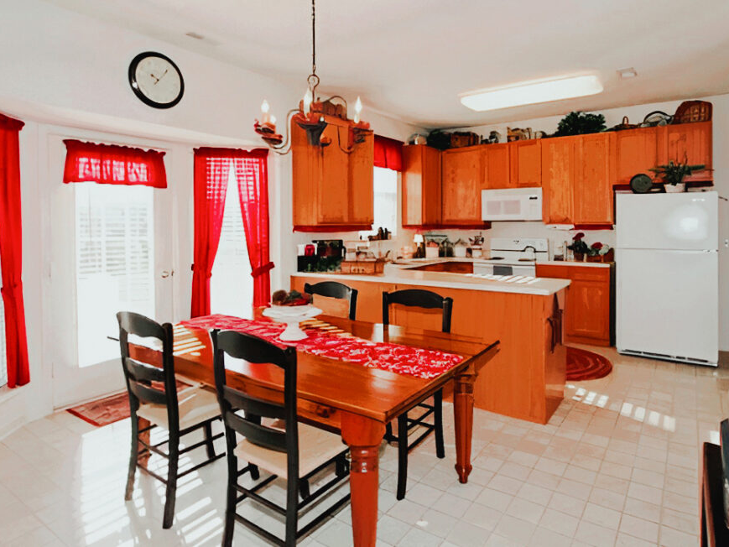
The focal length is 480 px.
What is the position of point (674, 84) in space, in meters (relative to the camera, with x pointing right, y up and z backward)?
(2.96, 1.81, -4.58)

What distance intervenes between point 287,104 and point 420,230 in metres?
2.73

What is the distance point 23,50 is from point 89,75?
365 mm

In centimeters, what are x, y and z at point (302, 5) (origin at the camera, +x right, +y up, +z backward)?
(-37, 161, -287)

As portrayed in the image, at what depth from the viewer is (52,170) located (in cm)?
342

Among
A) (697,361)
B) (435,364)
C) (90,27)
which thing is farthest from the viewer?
(697,361)

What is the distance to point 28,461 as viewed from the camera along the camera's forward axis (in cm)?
273

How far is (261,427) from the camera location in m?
1.78

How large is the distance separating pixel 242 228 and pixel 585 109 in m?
4.17

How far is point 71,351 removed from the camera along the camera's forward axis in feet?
11.8

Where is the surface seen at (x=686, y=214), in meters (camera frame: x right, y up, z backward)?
(3.00, 0.55, -4.47)

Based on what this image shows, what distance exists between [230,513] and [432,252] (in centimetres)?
484

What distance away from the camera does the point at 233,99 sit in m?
3.97

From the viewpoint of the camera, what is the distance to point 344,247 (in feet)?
16.7

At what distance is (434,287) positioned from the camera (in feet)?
11.9

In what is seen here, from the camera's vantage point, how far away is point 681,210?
4493mm

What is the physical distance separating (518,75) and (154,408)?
12.8 feet

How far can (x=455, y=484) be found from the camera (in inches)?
98.1

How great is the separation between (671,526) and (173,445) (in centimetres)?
224

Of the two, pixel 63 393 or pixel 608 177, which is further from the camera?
pixel 608 177

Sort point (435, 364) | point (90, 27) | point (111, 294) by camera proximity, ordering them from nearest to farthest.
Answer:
point (435, 364), point (90, 27), point (111, 294)

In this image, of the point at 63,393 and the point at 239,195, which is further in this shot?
the point at 239,195

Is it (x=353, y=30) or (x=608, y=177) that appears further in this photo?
(x=608, y=177)
